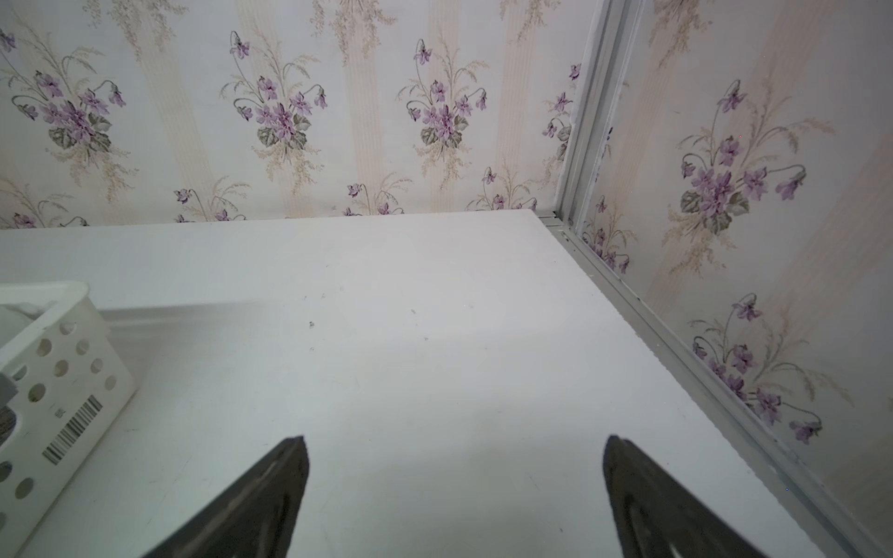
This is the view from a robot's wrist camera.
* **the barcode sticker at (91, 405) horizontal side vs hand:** left
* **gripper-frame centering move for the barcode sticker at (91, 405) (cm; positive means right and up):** -21.1, -5.7
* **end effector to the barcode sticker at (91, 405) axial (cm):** 6.8
